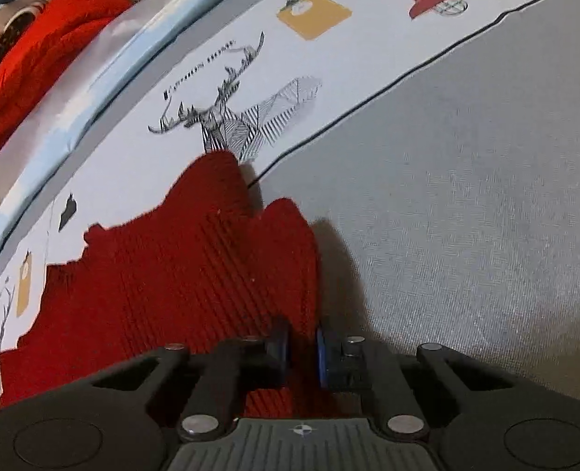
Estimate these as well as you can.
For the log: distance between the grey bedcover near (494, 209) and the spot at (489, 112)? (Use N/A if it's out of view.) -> 7.4 centimetres
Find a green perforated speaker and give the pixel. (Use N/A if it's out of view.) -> N/A
